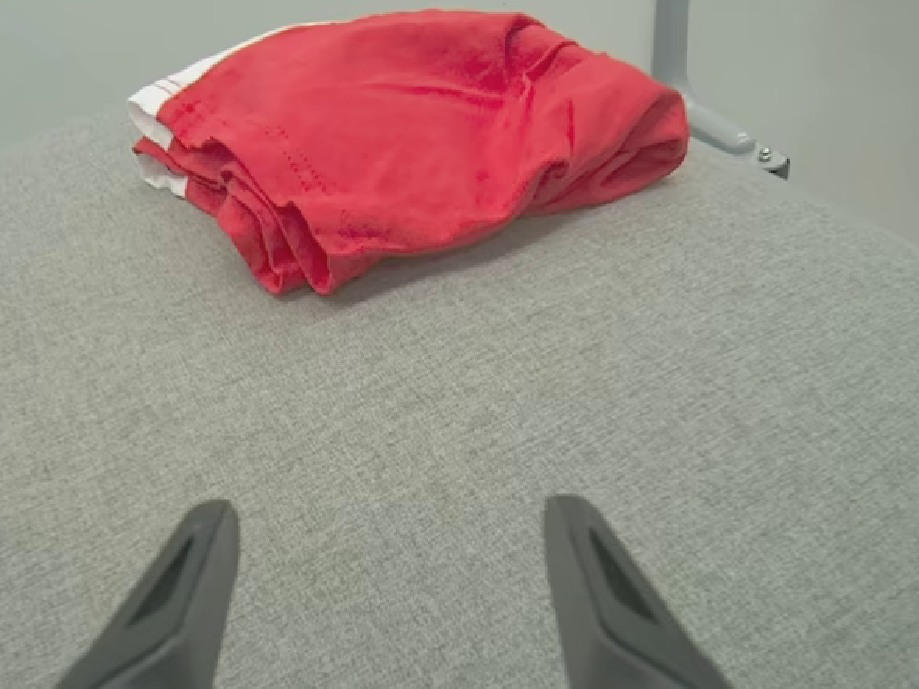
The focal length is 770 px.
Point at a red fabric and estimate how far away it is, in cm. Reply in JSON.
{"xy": [380, 133], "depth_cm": 25.4}
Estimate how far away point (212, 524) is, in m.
0.099
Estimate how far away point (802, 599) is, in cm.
17.3
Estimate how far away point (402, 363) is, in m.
0.227
